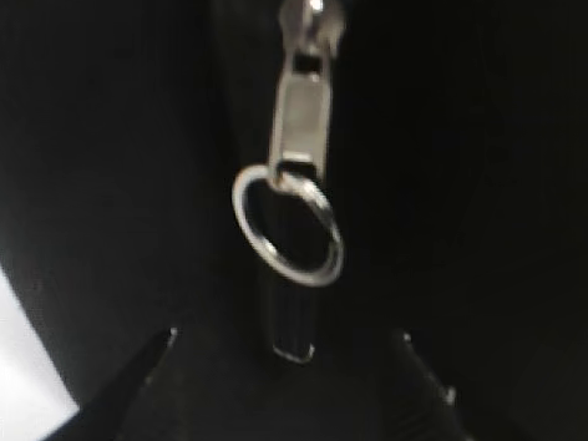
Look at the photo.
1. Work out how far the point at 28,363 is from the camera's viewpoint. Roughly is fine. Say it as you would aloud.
Two hundred eleven millimetres.
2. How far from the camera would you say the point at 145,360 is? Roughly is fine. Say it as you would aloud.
One hundred one millimetres.
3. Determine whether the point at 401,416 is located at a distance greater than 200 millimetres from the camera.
No.
